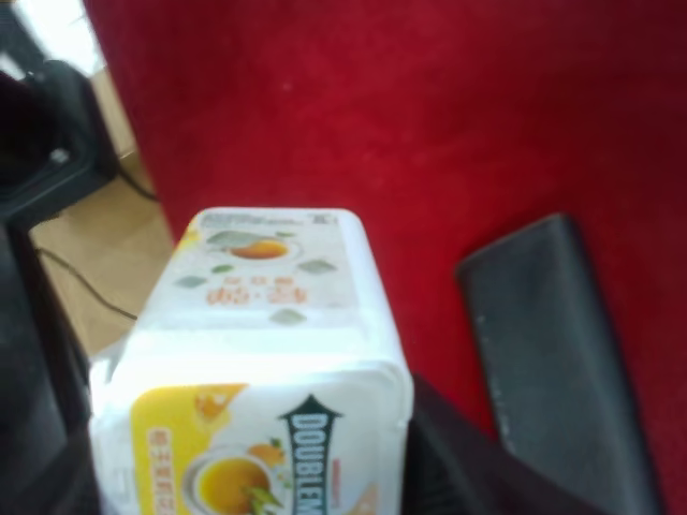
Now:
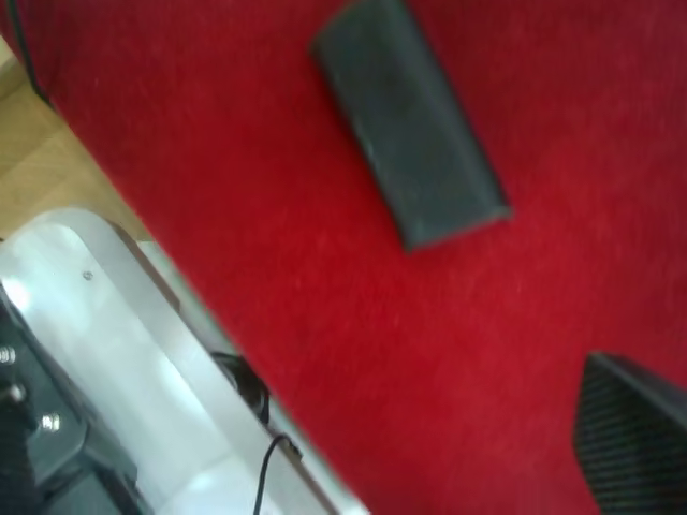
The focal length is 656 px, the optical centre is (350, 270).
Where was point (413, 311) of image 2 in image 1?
out of view
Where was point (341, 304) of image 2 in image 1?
out of view
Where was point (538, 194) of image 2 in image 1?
out of view
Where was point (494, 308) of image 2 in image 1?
out of view
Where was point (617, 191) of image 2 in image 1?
out of view
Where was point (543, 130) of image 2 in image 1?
out of view
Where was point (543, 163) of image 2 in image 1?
out of view
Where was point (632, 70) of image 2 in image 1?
out of view
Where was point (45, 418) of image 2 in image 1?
out of view
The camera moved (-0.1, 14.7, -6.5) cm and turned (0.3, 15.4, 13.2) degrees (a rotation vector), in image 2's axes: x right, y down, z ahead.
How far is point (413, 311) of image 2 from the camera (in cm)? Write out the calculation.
Same point in image 1: out of view, so can't triangulate
Depth ≈ 41.7 cm
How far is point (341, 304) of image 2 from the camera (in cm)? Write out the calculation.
Same point in image 1: out of view, so can't triangulate
Depth ≈ 42.5 cm
